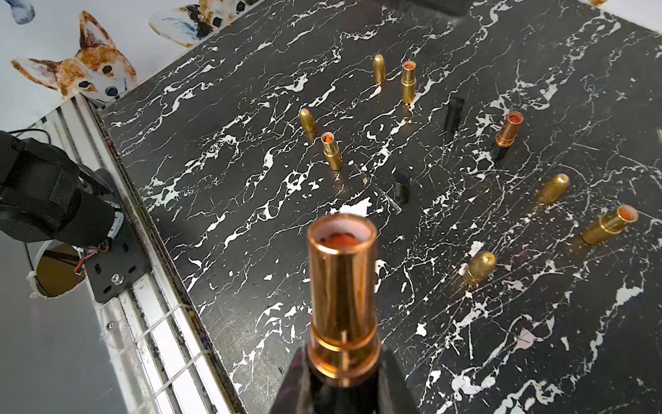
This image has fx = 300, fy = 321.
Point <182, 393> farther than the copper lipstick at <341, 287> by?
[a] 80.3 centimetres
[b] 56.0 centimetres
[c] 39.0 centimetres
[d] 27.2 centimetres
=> [d] 27.2 centimetres
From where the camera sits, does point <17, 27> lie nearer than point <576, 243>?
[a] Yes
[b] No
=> [b] No
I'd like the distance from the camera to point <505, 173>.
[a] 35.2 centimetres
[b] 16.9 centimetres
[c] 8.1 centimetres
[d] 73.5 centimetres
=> [a] 35.2 centimetres
